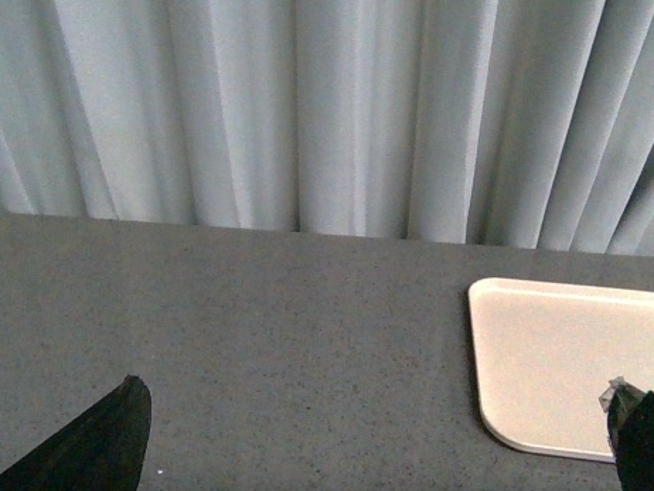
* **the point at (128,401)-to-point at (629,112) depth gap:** 0.495 m
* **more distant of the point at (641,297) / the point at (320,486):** the point at (641,297)
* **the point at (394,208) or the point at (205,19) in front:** the point at (205,19)
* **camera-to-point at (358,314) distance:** 0.551 m
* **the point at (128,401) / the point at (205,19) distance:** 0.553 m
